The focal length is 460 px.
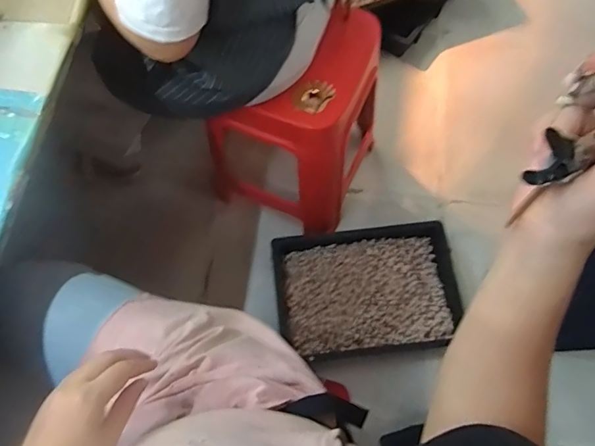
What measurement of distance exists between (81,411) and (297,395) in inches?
8.78

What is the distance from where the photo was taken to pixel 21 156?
1.756ft

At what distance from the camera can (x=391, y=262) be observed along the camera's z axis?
3.838 ft

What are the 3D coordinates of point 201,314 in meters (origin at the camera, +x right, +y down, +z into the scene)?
(-0.126, 0.120, 0.595)

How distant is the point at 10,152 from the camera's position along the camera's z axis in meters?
0.528

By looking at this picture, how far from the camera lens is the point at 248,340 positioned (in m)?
0.578

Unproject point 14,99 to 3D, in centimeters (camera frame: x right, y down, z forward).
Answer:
(-34.6, -15.1, 55.7)

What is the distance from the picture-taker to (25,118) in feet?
1.783

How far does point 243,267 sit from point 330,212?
28.4cm

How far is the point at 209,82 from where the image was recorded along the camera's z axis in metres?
0.718

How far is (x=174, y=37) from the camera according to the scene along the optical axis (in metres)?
0.545

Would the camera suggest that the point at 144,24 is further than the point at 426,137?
No

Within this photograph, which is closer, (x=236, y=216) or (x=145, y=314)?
(x=145, y=314)

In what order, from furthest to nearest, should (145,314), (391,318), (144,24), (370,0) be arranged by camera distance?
(370,0), (391,318), (145,314), (144,24)

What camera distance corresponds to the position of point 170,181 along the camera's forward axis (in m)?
1.463

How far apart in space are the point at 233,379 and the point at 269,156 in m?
0.891

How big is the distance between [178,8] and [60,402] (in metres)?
0.421

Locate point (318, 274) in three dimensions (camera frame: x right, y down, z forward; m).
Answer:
(0.056, 0.136, 1.201)

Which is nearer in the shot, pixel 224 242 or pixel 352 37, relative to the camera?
pixel 352 37

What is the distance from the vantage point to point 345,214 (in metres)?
1.302

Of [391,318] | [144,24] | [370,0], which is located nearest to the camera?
[144,24]

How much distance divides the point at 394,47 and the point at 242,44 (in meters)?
0.885

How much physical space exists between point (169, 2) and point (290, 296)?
81.6cm
